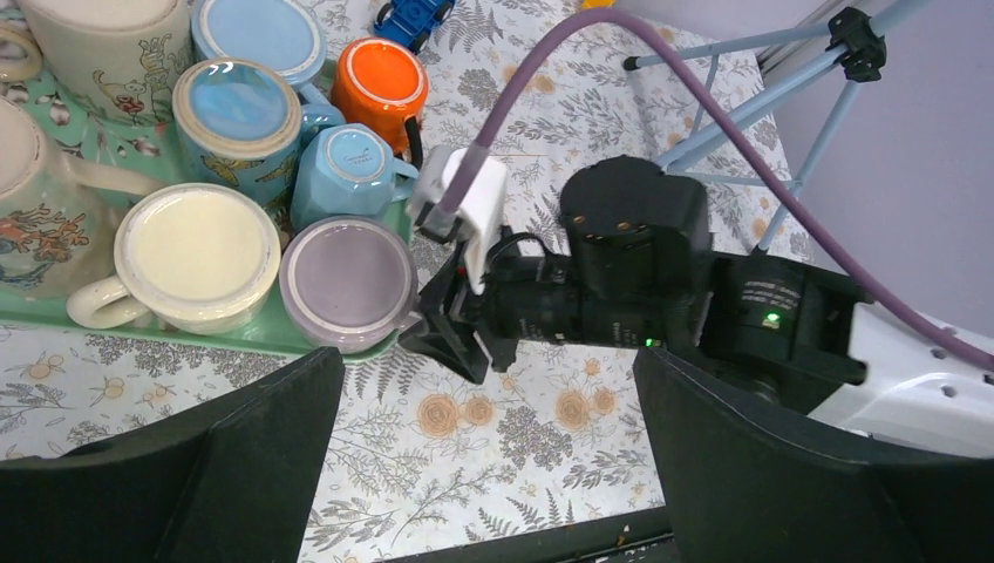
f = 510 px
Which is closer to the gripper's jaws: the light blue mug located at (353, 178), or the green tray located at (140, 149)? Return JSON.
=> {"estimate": "light blue mug"}
